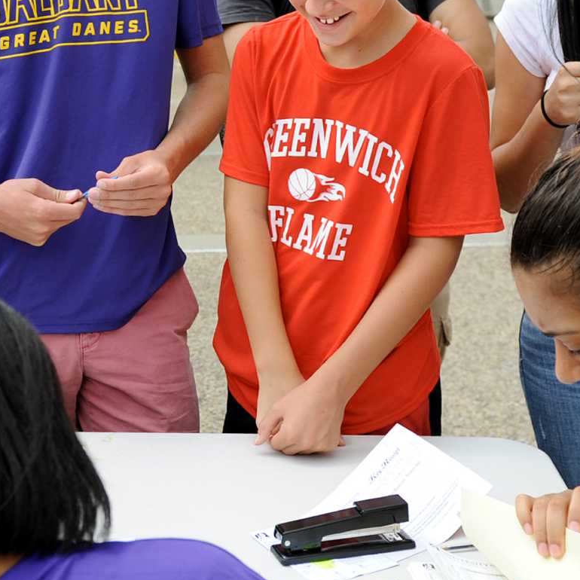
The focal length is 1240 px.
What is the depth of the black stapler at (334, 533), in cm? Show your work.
Endpoints: (272, 544), (405, 522)
Actual span ~ 19.3 cm
Apparent span = sqrt((405 - 272)**2 + (544 - 522)**2) = 135 px
Depth = focal length * actual span / apparent span = 1240 * 19.3 / 135 = 177.3 cm
